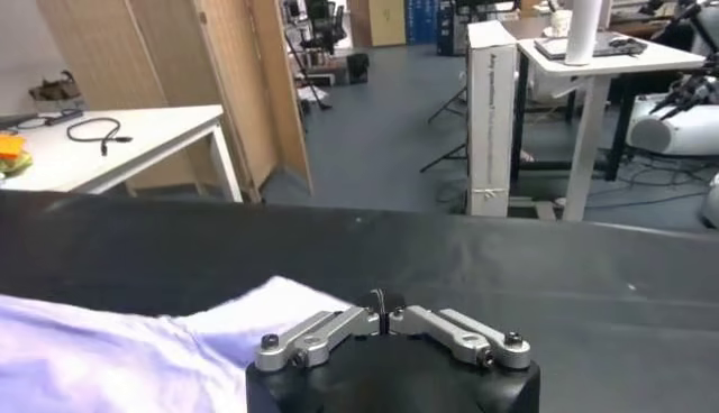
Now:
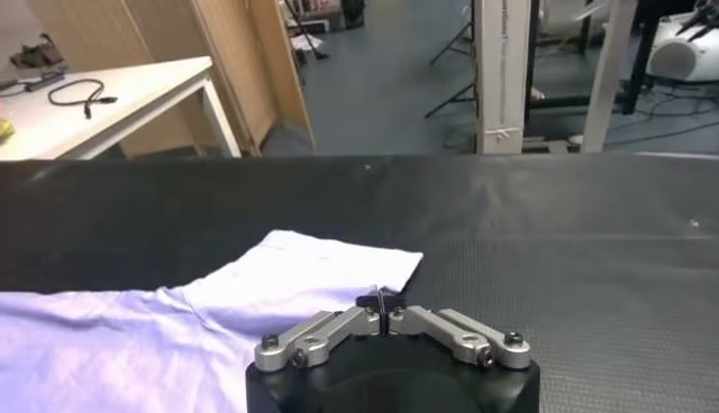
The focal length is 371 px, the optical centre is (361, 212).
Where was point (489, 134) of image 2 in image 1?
[477, 192]
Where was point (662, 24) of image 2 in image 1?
[638, 101]
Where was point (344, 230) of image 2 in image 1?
[333, 275]
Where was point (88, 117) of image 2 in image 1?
[104, 154]
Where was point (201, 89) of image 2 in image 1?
[210, 134]
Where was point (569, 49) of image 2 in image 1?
[556, 117]
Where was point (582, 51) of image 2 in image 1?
[569, 119]
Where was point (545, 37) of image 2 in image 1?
[535, 104]
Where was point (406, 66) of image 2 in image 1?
[404, 122]
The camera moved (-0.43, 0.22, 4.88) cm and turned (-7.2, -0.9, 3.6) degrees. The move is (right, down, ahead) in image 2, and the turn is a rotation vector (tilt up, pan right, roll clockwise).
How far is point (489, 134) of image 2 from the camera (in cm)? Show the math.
Same point in image 1: (477, 192)
Lens distortion: small
Corrected for the turn = (477, 192) rotated by (7.2, 0.9, -3.6) degrees = (482, 137)
Parallax in x = 482 - 489 = -7 px, too small to triangulate
Depth ≈ 109.3 cm
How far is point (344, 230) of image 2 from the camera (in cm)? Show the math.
Same point in image 1: (333, 275)
Lens distortion: small
Corrected for the turn = (333, 275) rotated by (7.2, 0.9, -3.6) degrees = (342, 229)
Parallax in x = 342 - 344 = -2 px, too small to triangulate
Depth ≈ 34.7 cm
